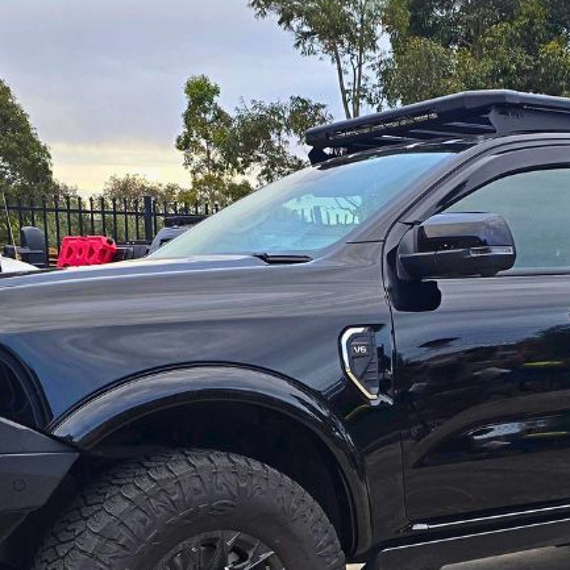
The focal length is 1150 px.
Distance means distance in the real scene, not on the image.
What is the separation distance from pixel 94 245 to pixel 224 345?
29.8ft

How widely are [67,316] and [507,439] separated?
4.64 ft

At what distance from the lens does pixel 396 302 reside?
3401 mm

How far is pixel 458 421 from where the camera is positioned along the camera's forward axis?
135 inches

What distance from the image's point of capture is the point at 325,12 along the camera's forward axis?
2669cm

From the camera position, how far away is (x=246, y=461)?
121 inches

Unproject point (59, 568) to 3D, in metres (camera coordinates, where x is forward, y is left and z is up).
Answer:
(2.84, 0.55, -0.69)

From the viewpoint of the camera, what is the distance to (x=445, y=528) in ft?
11.4

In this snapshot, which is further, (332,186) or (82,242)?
(82,242)

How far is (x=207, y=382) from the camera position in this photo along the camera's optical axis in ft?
9.89

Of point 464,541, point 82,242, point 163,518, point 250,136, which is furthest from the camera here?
point 250,136

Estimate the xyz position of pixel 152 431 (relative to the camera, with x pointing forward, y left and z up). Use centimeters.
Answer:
(321, 37, -41)

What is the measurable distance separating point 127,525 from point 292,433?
60 cm

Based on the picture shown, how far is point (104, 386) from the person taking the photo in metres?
2.93

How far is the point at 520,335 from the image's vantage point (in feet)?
11.7

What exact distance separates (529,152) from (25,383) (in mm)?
1915

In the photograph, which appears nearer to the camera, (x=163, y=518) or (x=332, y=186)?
(x=163, y=518)

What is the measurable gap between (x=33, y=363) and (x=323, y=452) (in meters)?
0.88

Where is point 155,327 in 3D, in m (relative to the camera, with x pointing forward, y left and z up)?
(3.04, 0.34, -0.11)

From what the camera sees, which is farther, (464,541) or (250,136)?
(250,136)

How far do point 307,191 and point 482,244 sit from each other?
1.04 meters

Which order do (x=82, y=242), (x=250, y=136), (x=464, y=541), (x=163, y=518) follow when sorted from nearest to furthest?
1. (x=163, y=518)
2. (x=464, y=541)
3. (x=82, y=242)
4. (x=250, y=136)

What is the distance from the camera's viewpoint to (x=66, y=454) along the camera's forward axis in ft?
9.39
